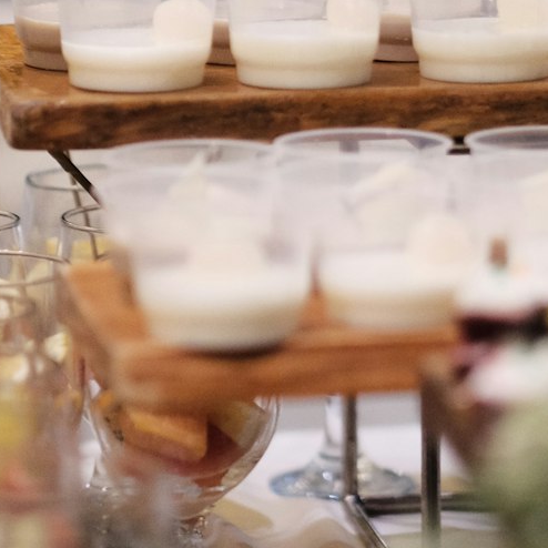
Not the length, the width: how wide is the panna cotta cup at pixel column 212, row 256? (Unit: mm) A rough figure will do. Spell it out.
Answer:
seventy-one millimetres
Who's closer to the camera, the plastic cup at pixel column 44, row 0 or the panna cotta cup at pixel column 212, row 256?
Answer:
the panna cotta cup
